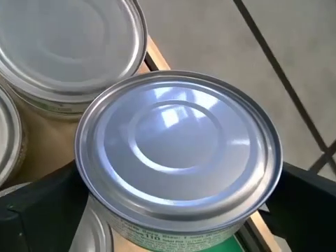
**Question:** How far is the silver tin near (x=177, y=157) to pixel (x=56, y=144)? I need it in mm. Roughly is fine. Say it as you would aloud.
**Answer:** one hundred forty-eight millimetres

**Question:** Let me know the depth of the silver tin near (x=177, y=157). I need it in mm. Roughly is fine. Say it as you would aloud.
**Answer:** eighty-nine millimetres

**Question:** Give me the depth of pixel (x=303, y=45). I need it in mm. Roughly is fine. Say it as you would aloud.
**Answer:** one thousand seven hundred twenty-four millimetres

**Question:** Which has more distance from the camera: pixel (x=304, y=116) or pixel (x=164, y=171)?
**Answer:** pixel (x=304, y=116)

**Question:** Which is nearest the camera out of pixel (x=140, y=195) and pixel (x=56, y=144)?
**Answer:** pixel (x=140, y=195)

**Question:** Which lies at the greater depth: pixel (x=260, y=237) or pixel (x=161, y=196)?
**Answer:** pixel (x=260, y=237)

